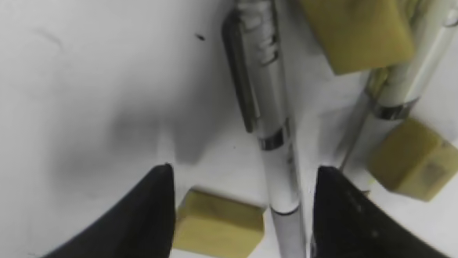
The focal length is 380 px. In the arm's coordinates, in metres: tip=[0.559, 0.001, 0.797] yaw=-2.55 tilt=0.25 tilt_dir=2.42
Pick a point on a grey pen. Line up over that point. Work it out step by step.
Grey pen: pixel (272, 129)
Where the gripper would land: (239, 149)
Offset right in the picture ≈ 0.010 m
Offset up in the picture ≈ 0.016 m
Picture right, in the arm's axes = (cos(yaw), sin(yaw)) = (cos(-2.55), sin(-2.55)) = (-0.830, -0.558)
Picture up, in the arm's axes = (-sin(yaw), cos(yaw)) = (0.558, -0.830)
Move = offset right × picture right + offset up × picture up = 0.010 × (-0.830, -0.558) + 0.016 × (0.558, -0.830) = (0.001, -0.019) m
Target = tip + move = (0.559, 0.001) + (0.001, -0.019) = (0.560, -0.018) m
Length of the move = √(0.001² + (-0.019)²) = 0.019 m
Lined up before the move (within 0.02 m)? 0.019 < 0.02, so yes
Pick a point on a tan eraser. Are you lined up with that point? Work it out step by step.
Tan eraser: pixel (218, 224)
Where the gripper would land: (239, 149)
Offset right in the picture ≈ -0.008 m
Offset up in the picture ≈ -0.028 m
Picture right, in the arm's axes = (cos(yaw), sin(yaw)) = (cos(-2.55), sin(-2.55)) = (-0.830, -0.558)
Picture up, in the arm's axes = (-sin(yaw), cos(yaw)) = (0.558, -0.830)
Move = offset right × picture right + offset up × picture up = -0.008 × (-0.830, -0.558) + (-0.028) × (0.558, -0.830) = (-0.009, 0.028) m
Target = tip + move = (0.559, 0.001) + (-0.009, 0.028) = (0.550, 0.029) m
Length of the move = √((-0.009)² + 0.028²) = 0.029 m
Lined up (within 0.02 m)? 0.029 ≥ 0.02, so no
